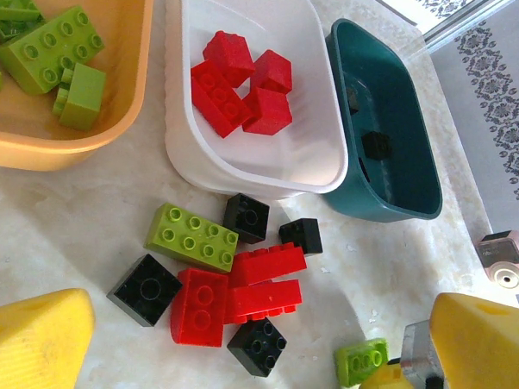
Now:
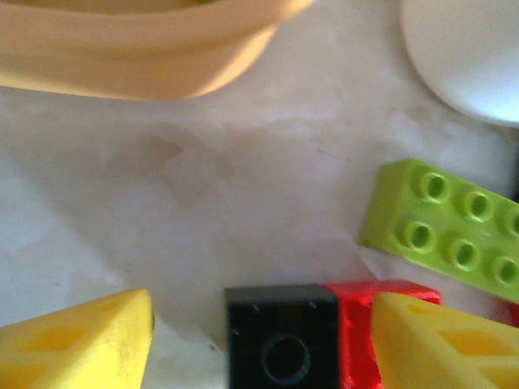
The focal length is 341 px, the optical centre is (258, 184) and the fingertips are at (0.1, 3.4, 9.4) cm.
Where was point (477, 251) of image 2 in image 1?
[195, 242]
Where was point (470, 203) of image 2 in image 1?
[192, 221]
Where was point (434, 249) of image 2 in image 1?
[176, 241]
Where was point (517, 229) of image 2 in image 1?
[214, 233]
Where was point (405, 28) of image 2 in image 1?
[166, 146]
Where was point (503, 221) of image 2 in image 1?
[207, 230]
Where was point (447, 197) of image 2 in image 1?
[182, 219]
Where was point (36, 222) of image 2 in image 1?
out of view
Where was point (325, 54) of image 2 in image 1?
[128, 155]
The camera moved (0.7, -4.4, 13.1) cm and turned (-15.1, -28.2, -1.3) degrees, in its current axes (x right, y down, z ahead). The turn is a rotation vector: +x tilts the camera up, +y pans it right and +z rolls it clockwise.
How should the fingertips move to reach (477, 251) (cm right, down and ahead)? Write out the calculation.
Same point in image 1: (195, 242)
Lens distortion: small
With the camera's turn undone = (195, 242) rotated by (15.1, 28.2, 1.3) degrees = (368, 151)
Parallax in x = 368 − 477 = -109 px
Pixels from centre = 368 − 258 = 110 px
Depth = (focal length × move right − pixels from centre × move ahead) ÷ parallax = (341 × 0.7 − 110 × 13.1) ÷ (-109) = (238.7 − 1441) ÷ (-109) = -1202.3 ÷ (-109) = 11.0 cm
Right of the camera = (x − centre x) × depth ÷ focal length = (477 − 258) × 11.0 ÷ 341 = 7.1 cm
Down from the camera = (y − centre y) × depth ÷ focal length = (251 − 184) × 11.0 ÷ 341 = 2.2 cm
From the fingertips = (right, down, depth) − fingertips = (7.1, 2.2, 11.0) − (0.1, 3.4, 9.4) = (7.0, -1.2, 1.6) cm
If I closed now, would that point be between the fingertips? no
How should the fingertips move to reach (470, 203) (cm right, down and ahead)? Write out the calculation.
Same point in image 1: (192, 221)
Lens distortion: small
With the camera's turn undone = (192, 221) rotated by (15.1, 28.2, 1.3) degrees = (365, 129)
Parallax in x = 365 − 470 = -105 px
Pixels from centre = 365 − 258 = 107 px
Depth = (focal length × move right − pixels from centre × move ahead) ÷ parallax = (341 × 0.7 − 107 × 13.1) ÷ (-105) = (238.7 − 1401.7) ÷ (-105) = -1163 ÷ (-105) = 11.1 cm
Right of the camera = (x − centre x) × depth ÷ focal length = (470 − 258) × 11.1 ÷ 341 = 6.9 cm
Down from the camera = (y − centre y) × depth ÷ focal length = (203 − 184) × 11.1 ÷ 341 = 0.6 cm
From the fingertips = (right, down, depth) − fingertips = (6.9, 0.6, 11.1) − (0.1, 3.4, 9.4) = (6.8, -2.8, 1.7) cm
If I closed now, would that point be between the fingertips? no
